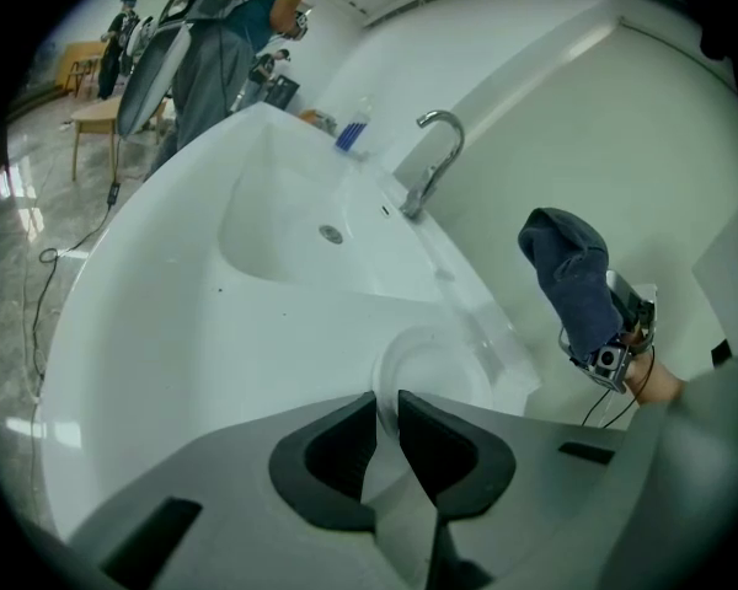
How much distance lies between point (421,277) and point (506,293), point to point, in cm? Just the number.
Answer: 34.3
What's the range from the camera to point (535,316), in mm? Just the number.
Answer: 422
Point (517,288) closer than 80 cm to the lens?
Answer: Yes
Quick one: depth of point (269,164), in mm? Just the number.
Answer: 438
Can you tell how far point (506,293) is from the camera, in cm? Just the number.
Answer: 49.0
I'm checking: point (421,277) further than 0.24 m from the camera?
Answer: Yes
